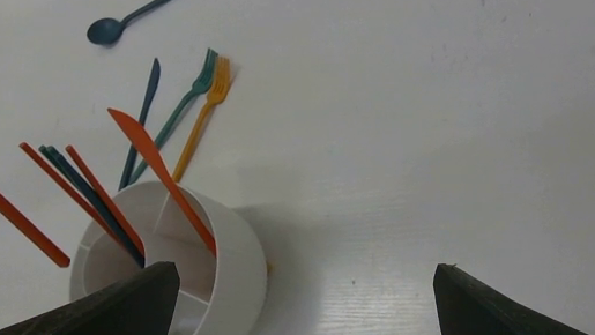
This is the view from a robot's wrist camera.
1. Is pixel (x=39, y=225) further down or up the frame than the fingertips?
up
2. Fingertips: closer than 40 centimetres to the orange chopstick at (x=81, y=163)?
yep
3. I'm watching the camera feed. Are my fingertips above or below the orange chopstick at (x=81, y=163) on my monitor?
below
